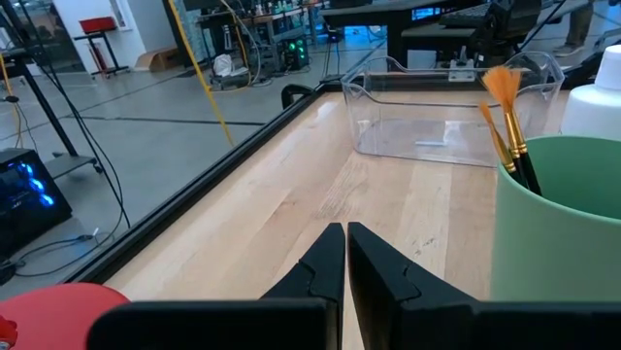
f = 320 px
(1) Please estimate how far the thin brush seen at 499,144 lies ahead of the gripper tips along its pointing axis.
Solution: Roughly 79 mm
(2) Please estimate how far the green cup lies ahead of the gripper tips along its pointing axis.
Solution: Roughly 28 mm
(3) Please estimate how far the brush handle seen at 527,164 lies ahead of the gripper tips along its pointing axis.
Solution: Roughly 72 mm
